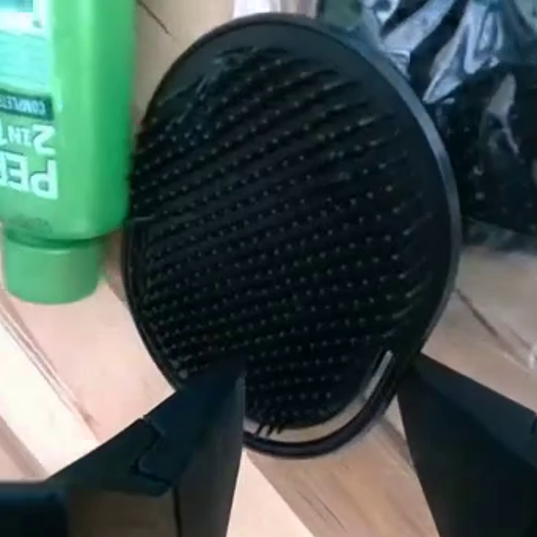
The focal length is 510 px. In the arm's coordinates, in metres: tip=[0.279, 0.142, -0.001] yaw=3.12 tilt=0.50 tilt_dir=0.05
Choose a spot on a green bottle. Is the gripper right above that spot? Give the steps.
Green bottle: pixel (52, 126)
Where the gripper would land: (330, 368)
Gap right in the image ~ -0.047 m
Gap up in the image ~ 0.050 m
Image right, in the arm's axes = (cos(yaw), sin(yaw)) = (cos(3.12), sin(3.12)) = (-1.000, 0.022)
Image up, in the arm's axes = (-sin(yaw), cos(yaw)) = (-0.022, -1.000)
Move = gap right * image right + gap up * image up = -0.047 * (-1.000, 0.022) + 0.050 * (-0.022, -1.000) = (0.046, -0.051) m
New position = tip + move = (0.279, 0.142) + (0.046, -0.051) = (0.325, 0.091) m
Distance to move = sqrt(0.046**2 + (-0.051)**2) = 0.069 m
Lined up (within 0.02 m)? 0.069 >= 0.02, so no
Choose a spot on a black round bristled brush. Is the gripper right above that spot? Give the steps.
Black round bristled brush: pixel (288, 237)
Where the gripper would land: (330, 368)
Gap right in the image ~ -0.005 m
Gap up in the image ~ 0.032 m
Image right, in the arm's axes = (cos(yaw), sin(yaw)) = (cos(3.12), sin(3.12)) = (-1.000, 0.022)
Image up, in the arm's axes = (-sin(yaw), cos(yaw)) = (-0.022, -1.000)
Move = gap right * image right + gap up * image up = -0.005 * (-1.000, 0.022) + 0.032 * (-0.022, -1.000) = (0.004, -0.032) m
New position = tip + move = (0.279, 0.142) + (0.004, -0.032) = (0.283, 0.110) m
Distance to move = sqrt(0.004**2 + (-0.032)**2) = 0.032 m
Lined up (within 0.02 m)? 0.032 >= 0.02, so no
